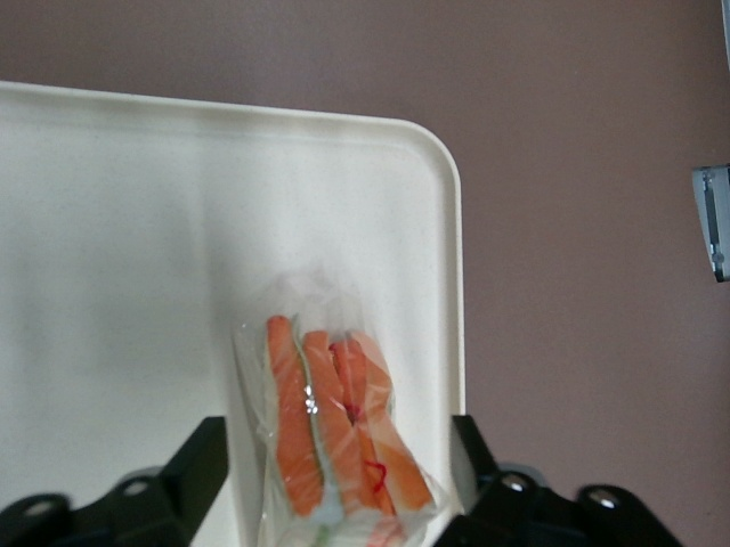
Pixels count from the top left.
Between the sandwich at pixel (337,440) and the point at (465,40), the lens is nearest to the sandwich at pixel (337,440).
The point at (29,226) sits 0.19 m from the camera.
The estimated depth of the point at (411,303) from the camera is 0.23 m.
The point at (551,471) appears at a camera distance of 0.26 m.
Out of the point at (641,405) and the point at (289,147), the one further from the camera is the point at (641,405).
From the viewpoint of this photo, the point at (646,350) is 0.28 m away.
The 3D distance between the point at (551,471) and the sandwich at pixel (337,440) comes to 0.16 m.
